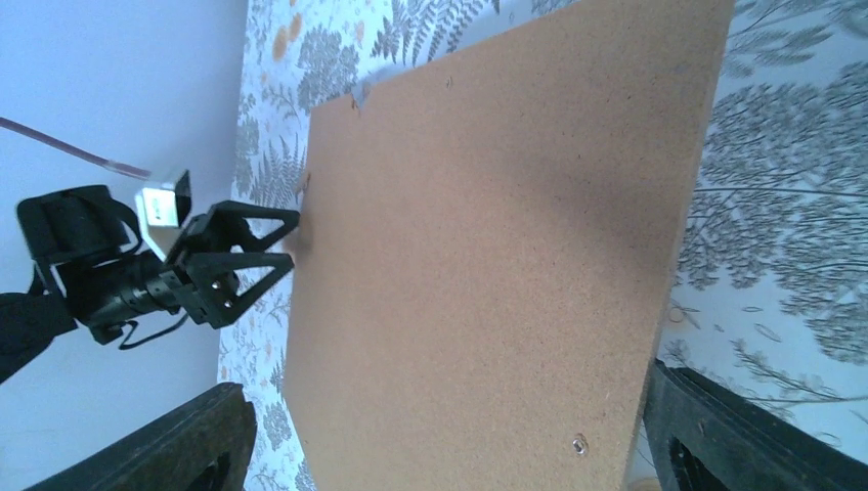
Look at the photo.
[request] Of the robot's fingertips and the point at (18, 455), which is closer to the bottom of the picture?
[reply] the point at (18, 455)
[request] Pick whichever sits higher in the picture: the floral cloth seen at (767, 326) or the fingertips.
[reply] the floral cloth seen at (767, 326)
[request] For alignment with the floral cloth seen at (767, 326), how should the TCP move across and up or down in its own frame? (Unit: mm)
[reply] right by 124 millimeters and down by 27 millimeters
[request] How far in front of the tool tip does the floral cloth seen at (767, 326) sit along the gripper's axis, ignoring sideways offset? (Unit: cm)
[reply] approx. 7.0 centimeters
